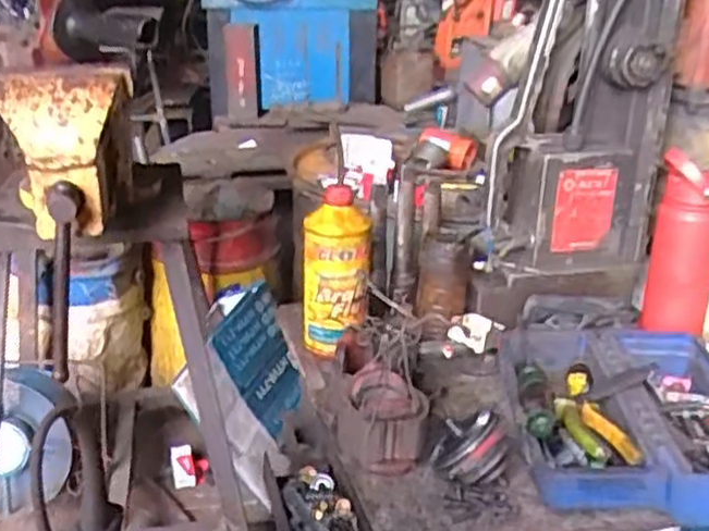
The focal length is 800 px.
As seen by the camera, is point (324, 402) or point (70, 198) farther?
point (324, 402)

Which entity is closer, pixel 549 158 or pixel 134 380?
pixel 549 158

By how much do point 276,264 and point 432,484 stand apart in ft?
2.253

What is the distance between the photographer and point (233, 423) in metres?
1.219

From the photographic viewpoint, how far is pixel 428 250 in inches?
41.15

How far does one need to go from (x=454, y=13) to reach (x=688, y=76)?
1.529 meters

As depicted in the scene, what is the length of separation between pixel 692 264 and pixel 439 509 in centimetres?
48.4

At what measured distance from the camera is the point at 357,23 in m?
2.419

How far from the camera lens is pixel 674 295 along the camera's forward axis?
1039 mm

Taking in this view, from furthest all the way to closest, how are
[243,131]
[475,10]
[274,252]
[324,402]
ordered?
1. [475,10]
2. [243,131]
3. [274,252]
4. [324,402]

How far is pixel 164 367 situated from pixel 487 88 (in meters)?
0.772

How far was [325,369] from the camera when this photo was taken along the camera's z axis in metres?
1.042

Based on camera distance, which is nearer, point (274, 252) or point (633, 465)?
point (633, 465)

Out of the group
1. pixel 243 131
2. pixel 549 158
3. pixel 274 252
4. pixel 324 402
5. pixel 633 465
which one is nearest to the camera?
pixel 633 465

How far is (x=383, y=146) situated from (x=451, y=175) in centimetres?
15.7

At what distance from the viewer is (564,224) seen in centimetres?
109.1

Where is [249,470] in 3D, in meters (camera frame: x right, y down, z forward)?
(-0.160, 0.313, 1.221)

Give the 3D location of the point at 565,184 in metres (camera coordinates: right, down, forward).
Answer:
(0.279, -0.107, 1.064)

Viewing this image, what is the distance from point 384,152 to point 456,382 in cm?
47.1

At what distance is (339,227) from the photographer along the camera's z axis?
0.979 metres

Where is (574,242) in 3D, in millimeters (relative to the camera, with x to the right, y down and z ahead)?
(302, -32, 1109)

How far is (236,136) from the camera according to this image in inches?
81.84

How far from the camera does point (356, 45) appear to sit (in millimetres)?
2458
